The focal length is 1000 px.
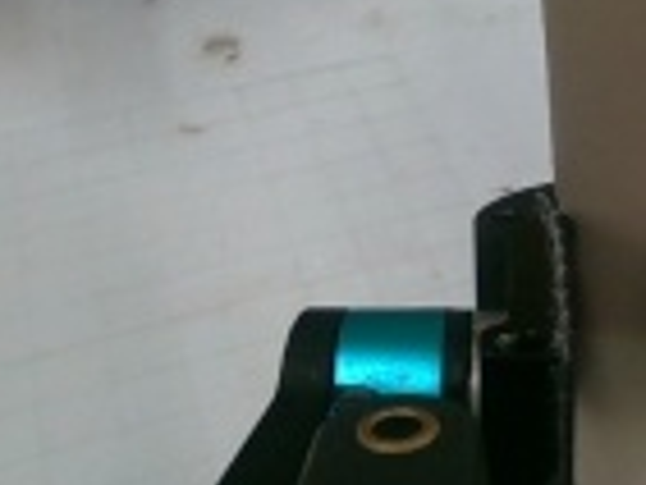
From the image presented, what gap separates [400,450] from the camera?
66 mm

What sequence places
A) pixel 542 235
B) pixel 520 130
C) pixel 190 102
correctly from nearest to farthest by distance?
pixel 542 235 → pixel 520 130 → pixel 190 102

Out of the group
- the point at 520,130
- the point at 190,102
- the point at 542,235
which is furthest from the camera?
the point at 190,102

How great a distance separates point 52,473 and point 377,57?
23.0 centimetres

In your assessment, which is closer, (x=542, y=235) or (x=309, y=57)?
(x=542, y=235)

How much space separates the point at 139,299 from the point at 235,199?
57 mm

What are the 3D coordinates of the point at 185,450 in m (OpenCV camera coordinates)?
(-0.042, 0.067, 0.336)

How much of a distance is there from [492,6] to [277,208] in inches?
6.40

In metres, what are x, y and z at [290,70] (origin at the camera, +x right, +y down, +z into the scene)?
(-0.013, -0.078, 0.461)

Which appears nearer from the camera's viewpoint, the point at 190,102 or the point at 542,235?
the point at 542,235

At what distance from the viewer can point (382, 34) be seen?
0.47 meters

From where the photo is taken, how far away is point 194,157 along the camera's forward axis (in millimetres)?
428

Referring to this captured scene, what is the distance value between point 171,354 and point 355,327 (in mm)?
283

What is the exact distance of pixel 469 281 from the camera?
36.9 cm

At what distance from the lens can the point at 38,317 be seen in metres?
0.38

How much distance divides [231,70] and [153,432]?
0.18 m

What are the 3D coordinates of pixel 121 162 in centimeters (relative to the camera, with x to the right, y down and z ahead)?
(-7.9, -3.3, 43.0)

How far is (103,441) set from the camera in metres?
0.34

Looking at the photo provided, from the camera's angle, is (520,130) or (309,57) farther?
(309,57)

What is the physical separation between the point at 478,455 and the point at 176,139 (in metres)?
0.38

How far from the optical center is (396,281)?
0.37 metres

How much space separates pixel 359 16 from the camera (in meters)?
0.48

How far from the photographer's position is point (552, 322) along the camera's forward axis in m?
0.08
